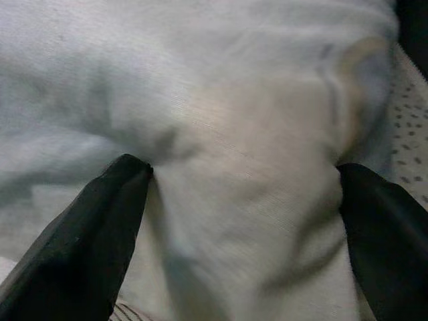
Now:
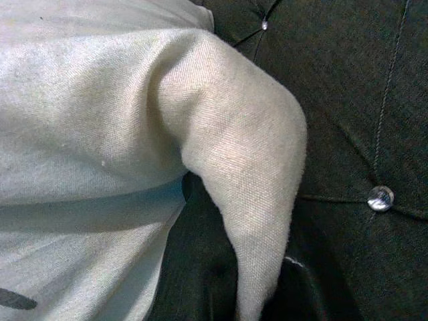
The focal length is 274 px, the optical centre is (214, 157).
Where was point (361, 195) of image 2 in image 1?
out of view
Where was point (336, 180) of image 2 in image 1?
out of view
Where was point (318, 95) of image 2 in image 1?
out of view
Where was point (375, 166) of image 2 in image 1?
out of view
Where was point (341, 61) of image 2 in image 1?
out of view
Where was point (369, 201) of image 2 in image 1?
out of view
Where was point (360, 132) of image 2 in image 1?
out of view
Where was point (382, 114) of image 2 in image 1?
out of view
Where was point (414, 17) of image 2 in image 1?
out of view
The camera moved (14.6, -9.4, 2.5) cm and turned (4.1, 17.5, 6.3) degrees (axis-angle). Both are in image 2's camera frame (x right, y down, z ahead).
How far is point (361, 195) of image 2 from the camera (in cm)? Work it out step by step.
In image 1: out of view, so can't triangulate
Estimated depth ≈ 21.3 cm
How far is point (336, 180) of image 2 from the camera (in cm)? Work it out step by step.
In image 1: out of view, so can't triangulate
Estimated depth ≈ 23.3 cm
